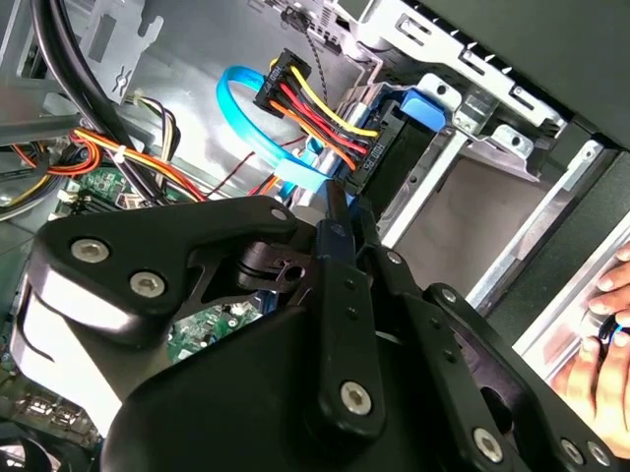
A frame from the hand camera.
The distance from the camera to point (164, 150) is 24 centimetres.
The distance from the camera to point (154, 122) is 30 centimetres.
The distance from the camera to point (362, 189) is 16 centimetres.
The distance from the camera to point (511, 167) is 17 centimetres.
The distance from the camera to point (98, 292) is 6 centimetres.
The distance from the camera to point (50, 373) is 7 centimetres.
